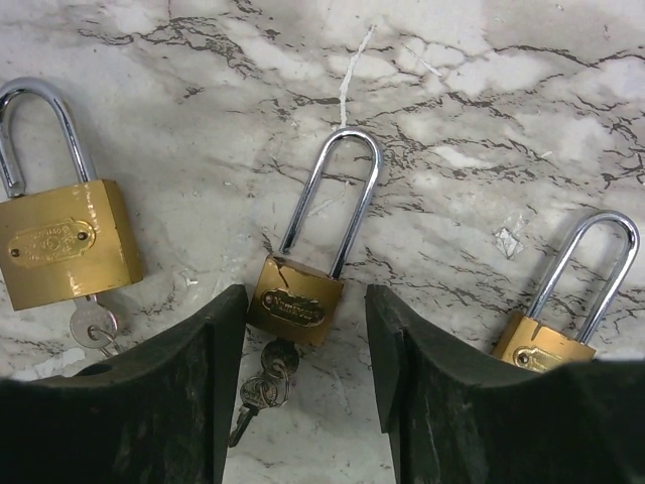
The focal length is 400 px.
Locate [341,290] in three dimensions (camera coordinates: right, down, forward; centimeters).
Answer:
(0.6, 1.7, 14.2)

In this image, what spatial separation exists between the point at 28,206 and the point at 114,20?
0.07 m

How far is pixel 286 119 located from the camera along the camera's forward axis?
147 millimetres

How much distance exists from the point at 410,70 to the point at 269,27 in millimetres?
54

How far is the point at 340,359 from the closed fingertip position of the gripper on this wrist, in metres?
0.03

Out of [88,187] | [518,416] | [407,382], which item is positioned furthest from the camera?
[88,187]

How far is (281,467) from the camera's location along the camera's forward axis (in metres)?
0.16

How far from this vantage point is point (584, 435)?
1.29 inches

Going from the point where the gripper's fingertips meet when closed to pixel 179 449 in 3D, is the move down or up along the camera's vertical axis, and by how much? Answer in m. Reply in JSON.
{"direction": "down", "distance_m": 0.021}

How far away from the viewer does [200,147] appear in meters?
0.15

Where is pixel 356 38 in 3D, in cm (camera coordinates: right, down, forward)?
(1.2, -7.4, 14.3)

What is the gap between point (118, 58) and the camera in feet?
0.48

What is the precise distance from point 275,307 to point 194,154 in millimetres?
65

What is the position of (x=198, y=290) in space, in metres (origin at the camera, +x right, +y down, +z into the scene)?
(-0.049, 0.018, 0.155)

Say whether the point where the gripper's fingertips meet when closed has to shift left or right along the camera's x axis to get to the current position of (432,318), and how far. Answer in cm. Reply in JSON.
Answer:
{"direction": "right", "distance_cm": 4.8}

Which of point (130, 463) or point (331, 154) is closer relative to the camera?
point (130, 463)

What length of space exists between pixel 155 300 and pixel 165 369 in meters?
0.09

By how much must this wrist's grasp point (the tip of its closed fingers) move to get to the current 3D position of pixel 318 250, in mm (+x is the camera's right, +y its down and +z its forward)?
(5, -16, 2)

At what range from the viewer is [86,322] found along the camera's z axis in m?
0.15

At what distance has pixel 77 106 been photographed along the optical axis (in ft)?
0.49

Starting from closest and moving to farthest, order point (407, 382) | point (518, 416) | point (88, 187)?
point (518, 416)
point (407, 382)
point (88, 187)

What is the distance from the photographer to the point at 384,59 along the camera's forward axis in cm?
14.3

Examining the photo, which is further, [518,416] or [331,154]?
[331,154]

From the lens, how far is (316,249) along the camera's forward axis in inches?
5.95

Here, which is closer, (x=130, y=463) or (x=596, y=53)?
(x=130, y=463)

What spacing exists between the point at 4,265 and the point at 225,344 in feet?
0.31

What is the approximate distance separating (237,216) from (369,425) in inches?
3.84
